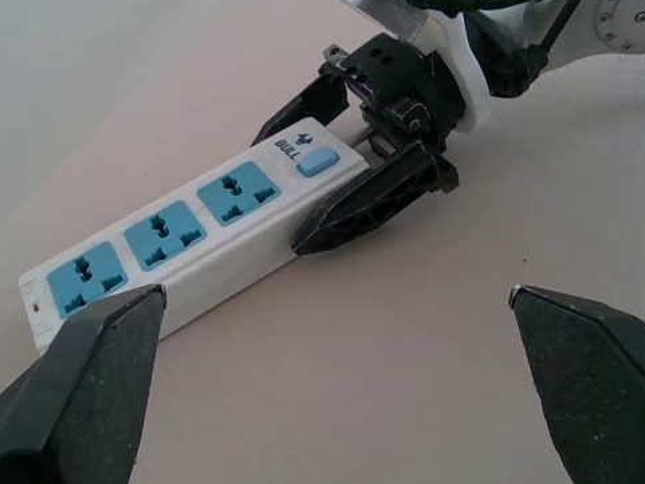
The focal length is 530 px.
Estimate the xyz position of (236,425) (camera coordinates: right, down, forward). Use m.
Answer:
(-0.036, 0.078, 0.220)

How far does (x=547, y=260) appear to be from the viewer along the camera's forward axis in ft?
0.81

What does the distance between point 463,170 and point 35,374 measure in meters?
0.26

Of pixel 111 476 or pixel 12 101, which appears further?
pixel 12 101

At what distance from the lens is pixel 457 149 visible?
304mm

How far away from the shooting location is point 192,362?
0.794 ft

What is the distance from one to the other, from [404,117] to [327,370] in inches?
4.78

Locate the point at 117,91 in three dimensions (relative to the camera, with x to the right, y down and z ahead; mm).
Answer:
(-163, -120, 416)

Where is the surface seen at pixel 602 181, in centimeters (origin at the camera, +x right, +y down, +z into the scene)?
(13.9, -3.0, 27.2)

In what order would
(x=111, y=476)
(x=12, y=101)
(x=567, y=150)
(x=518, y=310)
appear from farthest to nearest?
(x=12, y=101), (x=567, y=150), (x=518, y=310), (x=111, y=476)

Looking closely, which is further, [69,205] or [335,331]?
[69,205]

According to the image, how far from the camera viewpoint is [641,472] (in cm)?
6.8

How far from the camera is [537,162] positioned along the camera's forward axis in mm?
287

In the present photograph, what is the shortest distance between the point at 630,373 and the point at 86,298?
22.9 centimetres

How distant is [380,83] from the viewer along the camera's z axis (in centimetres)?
25.9

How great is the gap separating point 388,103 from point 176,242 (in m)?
0.12

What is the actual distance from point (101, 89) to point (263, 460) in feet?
1.12

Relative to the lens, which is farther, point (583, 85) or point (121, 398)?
point (583, 85)

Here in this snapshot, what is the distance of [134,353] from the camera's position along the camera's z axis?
8.3cm

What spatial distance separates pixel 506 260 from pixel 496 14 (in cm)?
11.8

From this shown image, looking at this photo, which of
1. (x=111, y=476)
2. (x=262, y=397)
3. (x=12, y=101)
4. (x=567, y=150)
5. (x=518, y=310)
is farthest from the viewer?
(x=12, y=101)

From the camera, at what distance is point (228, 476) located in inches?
8.11

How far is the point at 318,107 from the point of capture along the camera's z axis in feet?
1.00
